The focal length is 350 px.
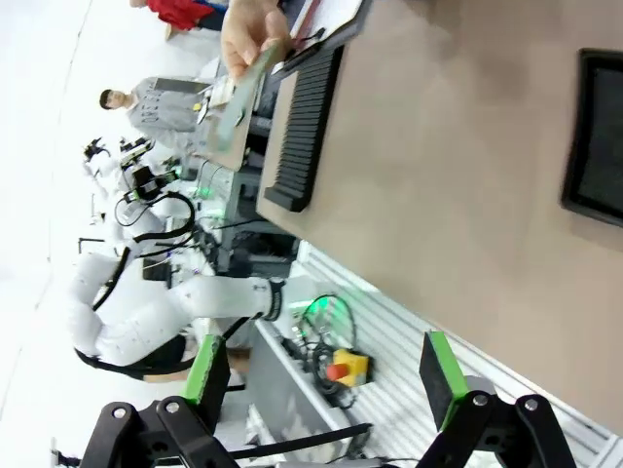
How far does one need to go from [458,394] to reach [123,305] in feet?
13.80

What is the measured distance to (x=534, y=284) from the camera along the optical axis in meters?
0.35

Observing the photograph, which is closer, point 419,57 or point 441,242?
point 441,242

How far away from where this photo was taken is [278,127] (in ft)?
3.29

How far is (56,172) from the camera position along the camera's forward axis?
344.8 centimetres

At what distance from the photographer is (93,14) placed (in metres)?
3.12

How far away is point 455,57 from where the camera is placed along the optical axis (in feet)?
1.52

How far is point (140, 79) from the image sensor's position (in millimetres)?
3628

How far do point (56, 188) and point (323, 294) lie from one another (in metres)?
4.11

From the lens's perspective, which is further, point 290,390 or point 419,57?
point 290,390

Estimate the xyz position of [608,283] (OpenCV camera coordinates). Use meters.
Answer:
(0.307, 0.044, 0.269)

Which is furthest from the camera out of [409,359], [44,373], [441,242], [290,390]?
[44,373]

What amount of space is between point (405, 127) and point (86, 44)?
4.54 meters

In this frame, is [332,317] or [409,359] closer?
[409,359]

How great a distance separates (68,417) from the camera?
7.087 feet

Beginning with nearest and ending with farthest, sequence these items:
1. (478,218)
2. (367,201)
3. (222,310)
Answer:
(478,218) → (367,201) → (222,310)

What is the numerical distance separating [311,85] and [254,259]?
1.84 m

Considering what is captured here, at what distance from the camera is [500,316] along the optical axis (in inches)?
15.28

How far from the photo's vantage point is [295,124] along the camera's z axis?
2.836ft

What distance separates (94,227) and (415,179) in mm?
4391

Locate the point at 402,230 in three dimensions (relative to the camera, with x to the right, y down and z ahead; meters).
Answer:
(0.146, -0.016, 0.556)

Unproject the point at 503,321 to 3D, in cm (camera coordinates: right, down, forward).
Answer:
(23.7, 10.0, 38.4)

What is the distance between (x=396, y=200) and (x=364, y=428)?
1.687 feet
